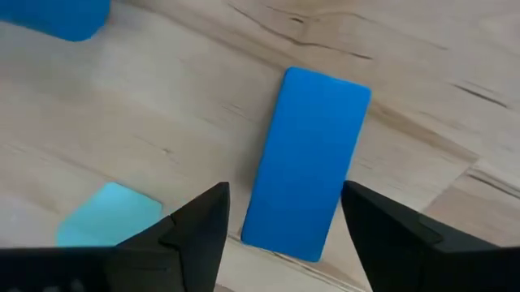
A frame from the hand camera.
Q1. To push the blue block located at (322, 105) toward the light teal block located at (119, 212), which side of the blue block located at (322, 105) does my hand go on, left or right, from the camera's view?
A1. right

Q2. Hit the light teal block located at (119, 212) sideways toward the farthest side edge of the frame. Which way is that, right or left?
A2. right

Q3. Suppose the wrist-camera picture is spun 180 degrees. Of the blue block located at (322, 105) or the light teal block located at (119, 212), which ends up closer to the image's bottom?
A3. the blue block

